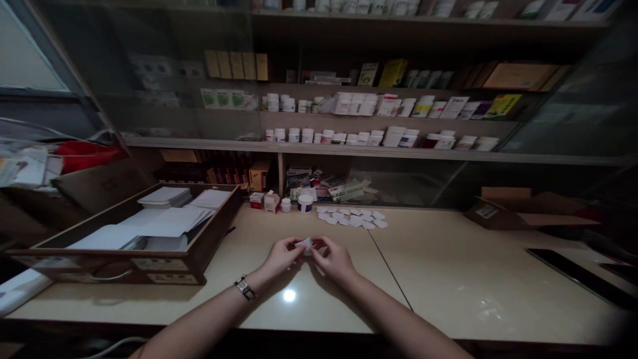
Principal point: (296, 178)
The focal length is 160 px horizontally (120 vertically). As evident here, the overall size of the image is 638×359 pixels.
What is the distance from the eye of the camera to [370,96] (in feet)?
1.50

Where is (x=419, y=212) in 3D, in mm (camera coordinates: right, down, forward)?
(483, 179, 620)

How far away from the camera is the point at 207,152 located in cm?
68.2

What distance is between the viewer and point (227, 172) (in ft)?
2.28

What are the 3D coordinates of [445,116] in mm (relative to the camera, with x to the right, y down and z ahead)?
(493, -270, 522)

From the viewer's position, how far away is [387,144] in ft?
1.69

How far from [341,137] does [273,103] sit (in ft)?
0.85

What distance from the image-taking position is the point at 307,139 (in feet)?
1.69

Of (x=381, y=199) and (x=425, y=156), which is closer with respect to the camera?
(x=425, y=156)

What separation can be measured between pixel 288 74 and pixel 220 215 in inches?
26.14

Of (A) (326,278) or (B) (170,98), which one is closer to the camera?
(A) (326,278)

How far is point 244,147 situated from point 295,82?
1.250 feet

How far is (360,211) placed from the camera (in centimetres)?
60.6

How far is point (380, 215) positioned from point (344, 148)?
36.3 centimetres

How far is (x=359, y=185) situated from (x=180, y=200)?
2.160ft

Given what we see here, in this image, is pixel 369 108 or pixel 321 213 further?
pixel 321 213

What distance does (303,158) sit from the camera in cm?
99.2

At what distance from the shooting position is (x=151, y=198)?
1.649 ft

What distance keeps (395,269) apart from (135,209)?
2.488 ft

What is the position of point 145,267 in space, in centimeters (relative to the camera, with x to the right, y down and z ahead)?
(-28.5, 22.4, 29.8)

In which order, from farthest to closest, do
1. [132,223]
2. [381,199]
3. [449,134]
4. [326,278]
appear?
1. [381,199]
2. [449,134]
3. [132,223]
4. [326,278]

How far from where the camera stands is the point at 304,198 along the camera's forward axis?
554mm

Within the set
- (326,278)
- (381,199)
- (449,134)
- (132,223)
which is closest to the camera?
(326,278)
